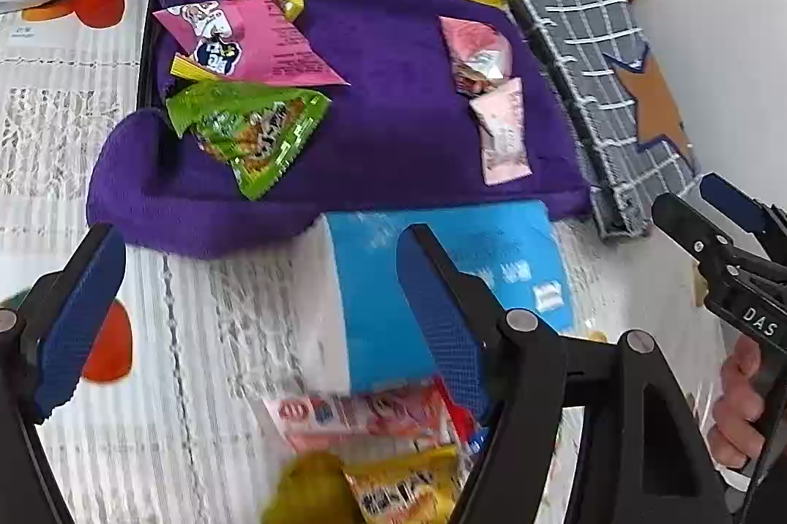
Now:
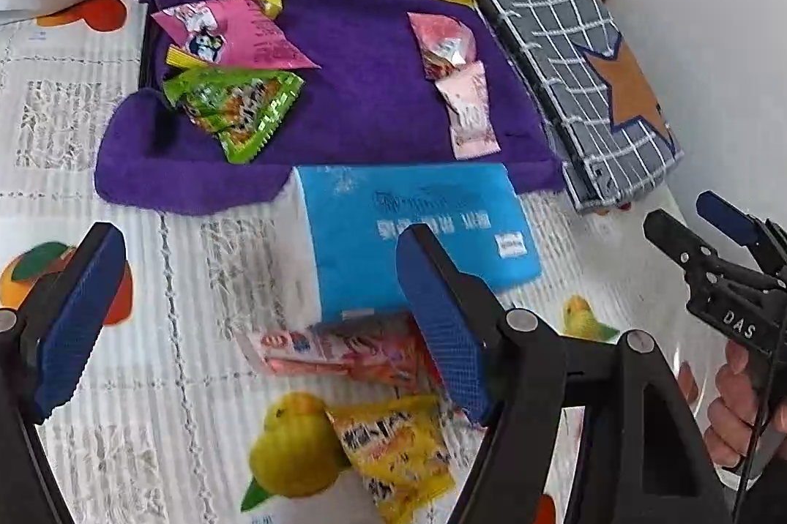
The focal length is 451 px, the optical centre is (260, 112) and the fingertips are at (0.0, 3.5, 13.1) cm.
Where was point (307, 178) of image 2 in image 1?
[338, 228]
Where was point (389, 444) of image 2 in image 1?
[409, 510]
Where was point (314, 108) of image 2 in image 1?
[338, 129]
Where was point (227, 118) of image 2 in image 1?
[242, 146]
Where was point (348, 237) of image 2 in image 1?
[384, 300]
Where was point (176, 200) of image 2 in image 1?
[180, 240]
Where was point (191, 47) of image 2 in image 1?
[200, 56]
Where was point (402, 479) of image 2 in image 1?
out of view
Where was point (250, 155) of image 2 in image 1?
[266, 185]
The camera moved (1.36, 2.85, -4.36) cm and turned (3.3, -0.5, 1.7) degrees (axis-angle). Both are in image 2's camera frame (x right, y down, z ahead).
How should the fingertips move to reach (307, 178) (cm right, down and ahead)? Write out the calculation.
In image 1: (338, 228)
Lens distortion: small
With the camera's turn undone = (338, 228) rotated by (-3.3, 0.5, -1.7) degrees = (347, 254)
Shift in y = 254 - 178 = 76 px
Pixels from centre = 254 - 112 = 142 px
Depth = (focal length × move down - pixels from centre × move ahead) / shift = (451 × 2.85 - 142 × (-4.36)) / 76 = (1285.35 - (-619.12)) / 76 = 1904.47 / 76 = 25.1 cm
Right of the camera = (x - centre x) × depth / focal length = (307 - 260) × 25.1 / 451 = 2.6 cm
Down from the camera = (y - centre y) × depth / focal length = (178 - 112) × 25.1 / 451 = 3.7 cm
Offset = (right, down, depth) - fingertips = (2.6, 3.7, 25.1) - (0.0, 3.5, 13.1) = (2.6, 0.2, 12.0) cm
Would closing now pinch that exact spot? no
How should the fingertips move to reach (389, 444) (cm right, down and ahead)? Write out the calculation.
In image 1: (409, 510)
Lens distortion: too large to triangulate
Depth by eye ≈ 17.5 cm
Right of the camera ≈ 6.5 cm
Down from the camera ≈ 16.7 cm
Offset = (right, down, depth) - fingertips = (6.5, 16.7, 17.5) - (0.0, 3.5, 13.1) = (6.5, 13.2, 4.4) cm
Would closing now pinch that exact spot? no
